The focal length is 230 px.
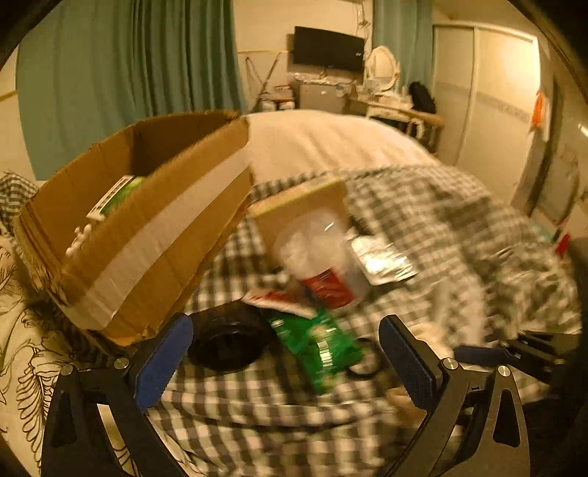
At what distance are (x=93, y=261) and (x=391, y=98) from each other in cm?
254.1

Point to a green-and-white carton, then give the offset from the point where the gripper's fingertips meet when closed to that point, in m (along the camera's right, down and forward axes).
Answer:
[117, 194], offset (-0.228, -0.112, 0.108)

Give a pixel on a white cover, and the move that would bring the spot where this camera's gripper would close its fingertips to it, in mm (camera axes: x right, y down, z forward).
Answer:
(323,143), offset (79, -259, 299)

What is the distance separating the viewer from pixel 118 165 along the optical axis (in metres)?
0.279

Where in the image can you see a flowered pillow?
[26,348]

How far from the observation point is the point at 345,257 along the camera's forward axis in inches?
7.97

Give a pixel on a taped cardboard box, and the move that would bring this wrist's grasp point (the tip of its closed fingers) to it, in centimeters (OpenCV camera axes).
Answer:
(146, 228), offset (-9.6, -5.1, 0.5)

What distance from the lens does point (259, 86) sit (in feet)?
5.657

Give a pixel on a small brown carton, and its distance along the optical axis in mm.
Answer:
[301, 205], 226 mm

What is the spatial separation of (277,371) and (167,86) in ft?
7.944

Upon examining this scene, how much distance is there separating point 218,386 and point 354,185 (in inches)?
12.93

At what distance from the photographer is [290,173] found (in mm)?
369

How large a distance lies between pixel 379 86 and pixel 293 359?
255.2cm

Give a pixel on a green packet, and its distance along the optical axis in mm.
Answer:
[319, 341], 167 mm

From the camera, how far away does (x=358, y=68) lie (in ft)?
5.434

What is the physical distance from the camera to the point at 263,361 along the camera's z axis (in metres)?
0.188

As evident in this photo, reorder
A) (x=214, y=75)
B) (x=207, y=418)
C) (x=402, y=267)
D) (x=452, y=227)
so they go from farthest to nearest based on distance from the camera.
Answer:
(x=214, y=75), (x=452, y=227), (x=402, y=267), (x=207, y=418)

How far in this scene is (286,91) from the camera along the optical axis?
1.602 metres

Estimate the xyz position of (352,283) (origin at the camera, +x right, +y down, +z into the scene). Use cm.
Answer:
(6.2, 3.0, 20.4)

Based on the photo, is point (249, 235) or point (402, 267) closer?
point (402, 267)

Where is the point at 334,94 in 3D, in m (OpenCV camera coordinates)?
(0.427, -1.371, 1.607)

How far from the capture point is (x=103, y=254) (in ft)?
0.335

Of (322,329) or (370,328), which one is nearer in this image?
(322,329)
